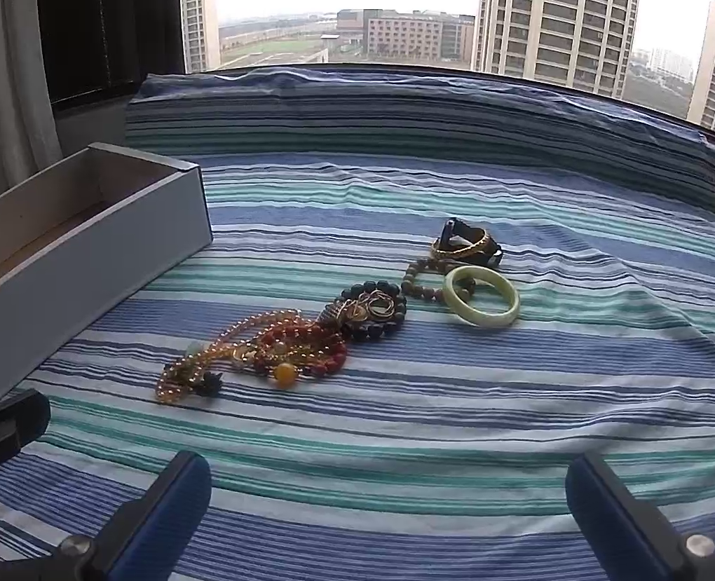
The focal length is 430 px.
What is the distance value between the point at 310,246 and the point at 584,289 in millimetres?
311

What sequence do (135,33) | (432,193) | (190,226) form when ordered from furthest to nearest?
(135,33) → (432,193) → (190,226)

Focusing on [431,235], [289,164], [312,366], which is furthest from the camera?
[289,164]

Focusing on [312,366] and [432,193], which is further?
[432,193]

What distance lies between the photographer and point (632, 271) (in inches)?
17.66

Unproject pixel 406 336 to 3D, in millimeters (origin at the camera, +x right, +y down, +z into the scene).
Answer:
(42, 40, 373)

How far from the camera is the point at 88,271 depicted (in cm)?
36.8

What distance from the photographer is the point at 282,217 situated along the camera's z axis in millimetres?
544

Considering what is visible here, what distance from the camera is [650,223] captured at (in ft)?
1.826

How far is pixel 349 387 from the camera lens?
12.92 inches

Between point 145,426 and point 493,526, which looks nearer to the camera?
point 493,526

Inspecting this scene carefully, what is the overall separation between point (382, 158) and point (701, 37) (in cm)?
80.4

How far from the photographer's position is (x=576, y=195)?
612mm

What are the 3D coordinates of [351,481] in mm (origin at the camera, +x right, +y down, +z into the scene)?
(-5, 125, 265)

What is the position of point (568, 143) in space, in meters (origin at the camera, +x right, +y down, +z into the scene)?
(0.364, -0.266, 0.662)

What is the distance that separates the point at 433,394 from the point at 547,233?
0.308 meters

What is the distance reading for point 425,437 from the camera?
291 mm

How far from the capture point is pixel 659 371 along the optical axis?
12.83 inches

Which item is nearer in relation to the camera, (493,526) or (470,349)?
(493,526)

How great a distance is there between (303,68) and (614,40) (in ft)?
2.134

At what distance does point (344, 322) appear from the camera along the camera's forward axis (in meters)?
0.375

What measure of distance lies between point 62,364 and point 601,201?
0.756 m

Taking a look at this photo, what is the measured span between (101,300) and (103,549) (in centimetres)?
39.7
